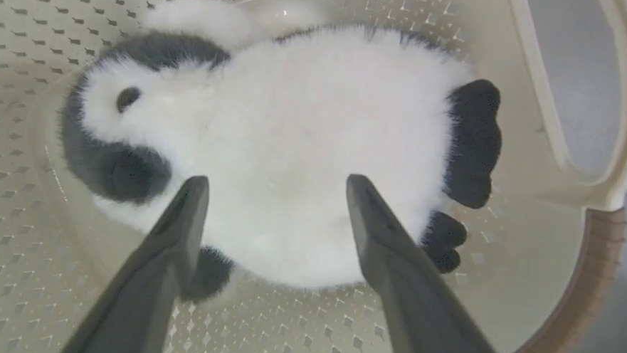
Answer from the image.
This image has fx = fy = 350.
Please compute the straight-line distance between the plush toy near [288, 138] and the surface at [58, 83]. (in inches) Round it. Just the number.
7
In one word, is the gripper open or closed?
Open
distance camera the surface at [45, 325]
(in inches) Round it. Just the number.
8
Need depth of the plush toy near [288, 138] from the camera. (in inches) Round it. Just the number.
6
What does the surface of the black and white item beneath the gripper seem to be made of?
Soft, fluffy fabric
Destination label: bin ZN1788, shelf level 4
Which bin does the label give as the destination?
Bin ZN1788
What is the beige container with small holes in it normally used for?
It is normally used for holding and carrying things such as laundry.
Judging from the image, how far is the surface at [284, 168] from the surface at [45, 325] in inches? Round it. Just the number.
7
